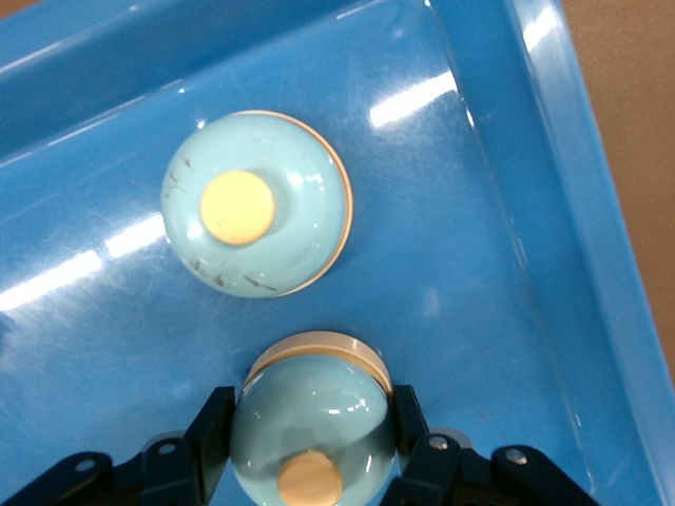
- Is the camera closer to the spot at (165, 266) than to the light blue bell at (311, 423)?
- No.
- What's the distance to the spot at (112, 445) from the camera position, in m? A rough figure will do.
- 0.17 m.
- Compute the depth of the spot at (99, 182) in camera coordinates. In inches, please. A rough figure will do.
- 6 in.
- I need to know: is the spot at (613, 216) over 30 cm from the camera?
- No.
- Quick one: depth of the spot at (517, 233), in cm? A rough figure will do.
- 15 cm.
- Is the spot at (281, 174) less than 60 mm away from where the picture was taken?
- No.
